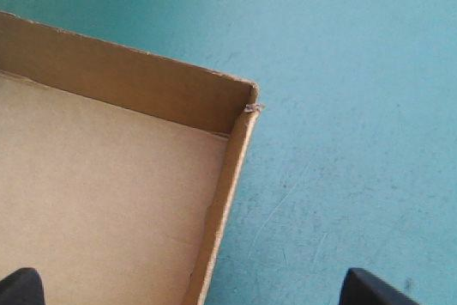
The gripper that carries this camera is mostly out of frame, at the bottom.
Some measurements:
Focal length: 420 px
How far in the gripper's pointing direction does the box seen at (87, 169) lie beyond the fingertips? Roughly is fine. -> 23 centimeters
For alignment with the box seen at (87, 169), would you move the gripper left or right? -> left
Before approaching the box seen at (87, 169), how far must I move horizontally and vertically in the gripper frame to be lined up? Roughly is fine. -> 8 centimeters to the left, 4 centimeters down
